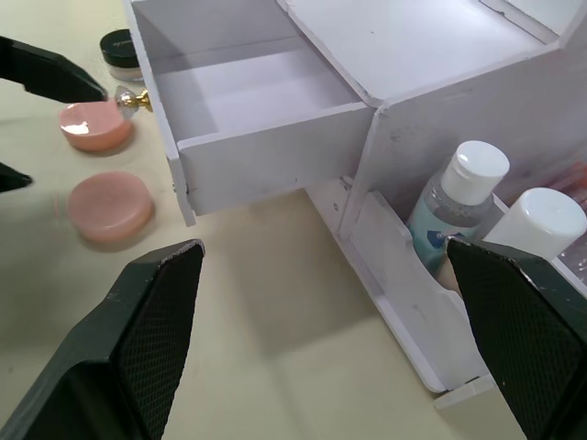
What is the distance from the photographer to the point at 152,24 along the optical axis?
0.222 m

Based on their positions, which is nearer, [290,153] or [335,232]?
[290,153]

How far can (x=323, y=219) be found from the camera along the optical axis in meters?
0.265

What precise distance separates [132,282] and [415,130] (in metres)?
0.151

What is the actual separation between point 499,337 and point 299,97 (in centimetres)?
18.6

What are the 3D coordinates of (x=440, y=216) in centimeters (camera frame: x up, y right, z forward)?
(0.1, 6.9, 17.0)

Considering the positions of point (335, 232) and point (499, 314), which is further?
point (335, 232)

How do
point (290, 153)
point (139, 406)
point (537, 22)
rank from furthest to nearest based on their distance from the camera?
point (537, 22) > point (290, 153) > point (139, 406)

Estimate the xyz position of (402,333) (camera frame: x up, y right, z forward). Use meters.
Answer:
(-0.066, 0.061, 0.205)

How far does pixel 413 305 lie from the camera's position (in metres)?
0.191

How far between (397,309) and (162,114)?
161 mm

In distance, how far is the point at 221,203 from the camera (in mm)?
174

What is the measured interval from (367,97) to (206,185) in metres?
0.082

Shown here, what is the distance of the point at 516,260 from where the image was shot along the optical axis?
0.073 m

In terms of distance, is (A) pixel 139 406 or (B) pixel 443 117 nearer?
(A) pixel 139 406

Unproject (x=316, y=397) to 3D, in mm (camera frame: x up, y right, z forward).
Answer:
(-97, 12, 194)

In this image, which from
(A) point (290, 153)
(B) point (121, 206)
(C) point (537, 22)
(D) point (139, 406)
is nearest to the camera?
(D) point (139, 406)

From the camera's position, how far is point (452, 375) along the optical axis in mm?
177

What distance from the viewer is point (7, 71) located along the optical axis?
0.207 metres

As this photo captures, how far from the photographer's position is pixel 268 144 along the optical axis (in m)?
0.157

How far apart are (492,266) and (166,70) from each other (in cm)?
22.9

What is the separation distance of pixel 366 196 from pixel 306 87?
3.35 inches

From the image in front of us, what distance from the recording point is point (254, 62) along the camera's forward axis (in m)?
0.247
